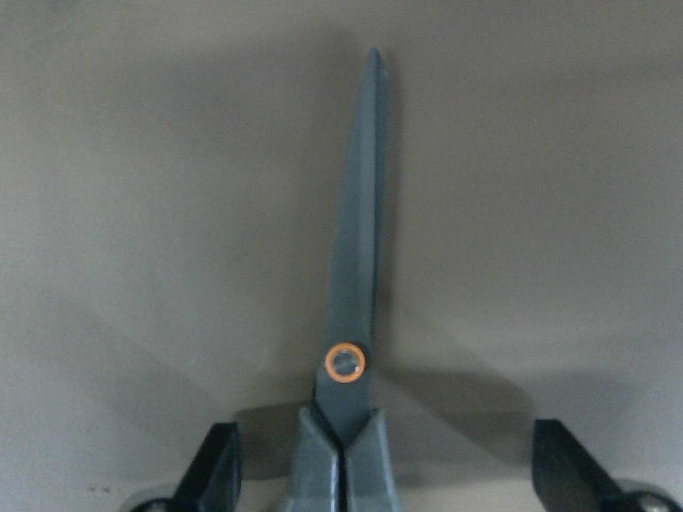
Q: please estimate depth for the point at (162,30)
A: Around 5.1 inches
Q: distance from camera to the point at (477,246)?
A: Around 5.3 inches
Q: What's the range from the camera to the scissors located at (350,321)?
A: Around 5.2 inches
Q: Give the 3D distance separating the point at (462,226) and the scissors located at (350,321).
A: Around 1.6 inches
Q: How far off is the point at (425,387) from whoever took this picture?
A: Around 5.5 inches
Q: How far from the point at (580,287) is the point at (425,387)?
A: Around 2.0 inches
Q: Checking: how far is the point at (462,226) from my camera right now?
A: Around 5.3 inches
Q: What's the distance between the point at (477,246) and the point at (162,30)?
A: Around 4.0 inches
